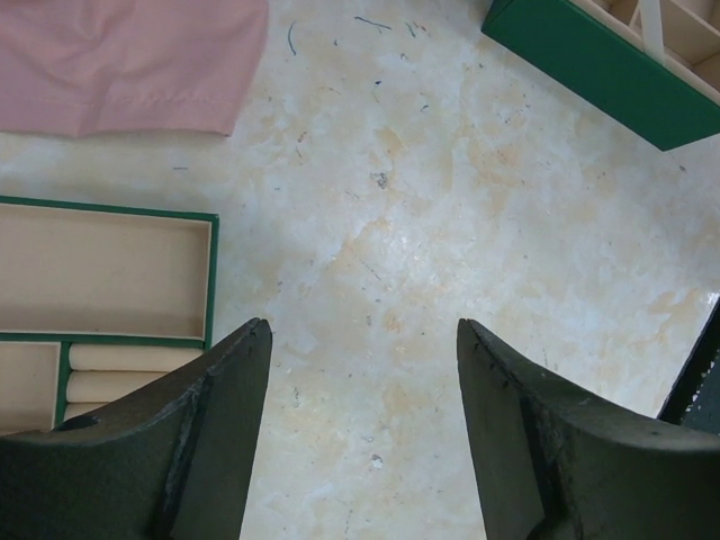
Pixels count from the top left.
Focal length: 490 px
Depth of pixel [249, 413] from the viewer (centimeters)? approx. 12.2 centimeters
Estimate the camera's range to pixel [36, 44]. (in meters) approx. 0.252 meters
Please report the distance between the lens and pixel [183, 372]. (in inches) approx. 4.0 inches
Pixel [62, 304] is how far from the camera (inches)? approx. 9.9 inches
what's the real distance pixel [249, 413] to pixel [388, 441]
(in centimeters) approx. 19.2 centimeters
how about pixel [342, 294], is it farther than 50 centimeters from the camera no
